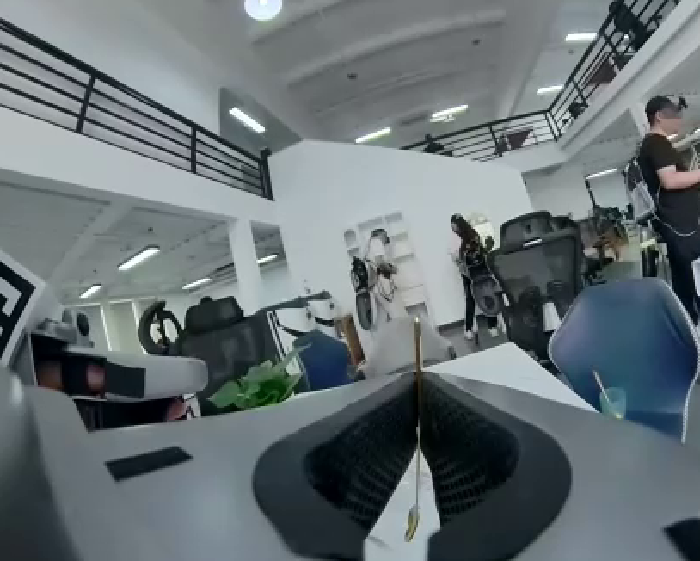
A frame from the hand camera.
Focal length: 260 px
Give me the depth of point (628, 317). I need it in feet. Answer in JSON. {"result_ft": 1.5}
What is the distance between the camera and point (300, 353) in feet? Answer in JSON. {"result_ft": 5.2}
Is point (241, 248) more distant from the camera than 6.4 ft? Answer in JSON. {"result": true}
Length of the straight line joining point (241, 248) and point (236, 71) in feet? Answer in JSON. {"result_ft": 11.4}
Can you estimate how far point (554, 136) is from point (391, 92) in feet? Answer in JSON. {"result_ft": 14.0}
